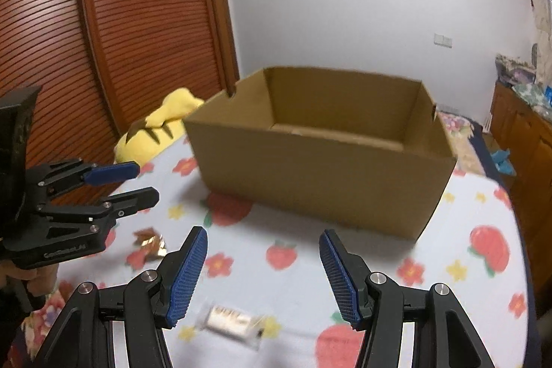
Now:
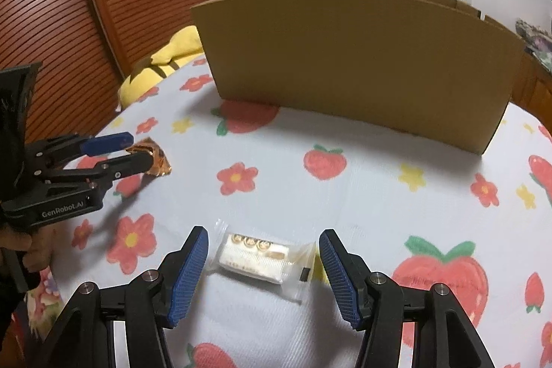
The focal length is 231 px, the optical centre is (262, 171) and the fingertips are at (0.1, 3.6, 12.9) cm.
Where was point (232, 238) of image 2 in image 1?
[216, 309]
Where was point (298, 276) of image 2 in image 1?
[255, 335]
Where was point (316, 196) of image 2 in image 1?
[271, 282]
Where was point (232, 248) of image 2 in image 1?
[215, 315]
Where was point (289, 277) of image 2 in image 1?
[250, 335]
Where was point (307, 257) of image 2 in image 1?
[262, 323]
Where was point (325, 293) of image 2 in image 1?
[273, 346]
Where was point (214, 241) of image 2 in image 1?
[203, 310]
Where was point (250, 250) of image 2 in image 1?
[226, 317]
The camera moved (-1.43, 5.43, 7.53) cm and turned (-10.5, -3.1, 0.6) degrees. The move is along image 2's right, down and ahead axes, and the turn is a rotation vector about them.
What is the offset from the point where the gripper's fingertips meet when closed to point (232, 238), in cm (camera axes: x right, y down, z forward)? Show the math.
In image 1: (216, 309)
Lens distortion: too large to triangulate
Depth: about 13.3 cm
Right of the camera: about -1.8 cm
Down from the camera: about 4.0 cm
From the fingertips = (right, down, depth) - fingertips = (-1.8, 4.0, 13.3) - (0.1, 3.6, 12.9) = (-1.9, 0.4, 0.4) cm
Between the fingers? yes
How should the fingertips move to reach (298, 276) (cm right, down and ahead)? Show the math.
In image 1: (255, 335)
Lens distortion: too large to triangulate
Depth: about 11.6 cm
Right of the camera: about 2.0 cm
Down from the camera: about 5.8 cm
From the fingertips = (right, down, depth) - fingertips = (2.0, 5.8, 11.6) - (0.1, 3.6, 12.9) = (1.9, 2.2, -1.3) cm
Between the fingers? maybe
